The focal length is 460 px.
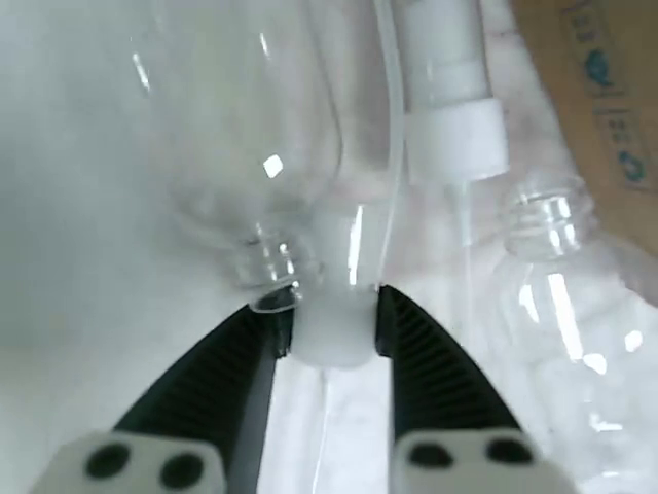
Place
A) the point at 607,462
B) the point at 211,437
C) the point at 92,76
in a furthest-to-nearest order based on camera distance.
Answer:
the point at 607,462, the point at 92,76, the point at 211,437

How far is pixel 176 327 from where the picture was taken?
130 millimetres

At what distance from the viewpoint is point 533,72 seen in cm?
12.3

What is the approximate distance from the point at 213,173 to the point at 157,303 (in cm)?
3.9

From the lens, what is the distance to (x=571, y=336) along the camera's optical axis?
5.68 inches

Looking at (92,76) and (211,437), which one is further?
(92,76)

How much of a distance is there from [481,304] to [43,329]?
12.5 centimetres

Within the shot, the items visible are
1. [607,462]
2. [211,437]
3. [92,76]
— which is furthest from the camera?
[607,462]

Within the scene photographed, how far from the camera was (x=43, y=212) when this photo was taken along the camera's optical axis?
0.12 meters

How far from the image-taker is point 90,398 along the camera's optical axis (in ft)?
0.43

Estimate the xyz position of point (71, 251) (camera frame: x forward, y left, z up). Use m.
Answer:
(0.123, 0.071, -0.001)

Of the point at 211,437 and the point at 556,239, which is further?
the point at 556,239

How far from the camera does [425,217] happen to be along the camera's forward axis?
0.13 metres

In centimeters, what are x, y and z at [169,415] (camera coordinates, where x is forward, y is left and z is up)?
(8.7, 3.2, -3.1)

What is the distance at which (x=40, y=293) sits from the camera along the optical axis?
125mm

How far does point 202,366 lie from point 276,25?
0.08 meters

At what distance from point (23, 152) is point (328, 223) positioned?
0.08 meters

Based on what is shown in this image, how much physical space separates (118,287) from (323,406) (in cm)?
7.0

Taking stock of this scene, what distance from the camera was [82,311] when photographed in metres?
0.13

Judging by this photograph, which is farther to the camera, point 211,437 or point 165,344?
point 165,344

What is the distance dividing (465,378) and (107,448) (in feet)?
0.22

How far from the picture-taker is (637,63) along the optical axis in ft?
0.29

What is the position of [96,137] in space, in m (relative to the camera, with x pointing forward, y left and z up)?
(0.118, 0.061, 0.028)
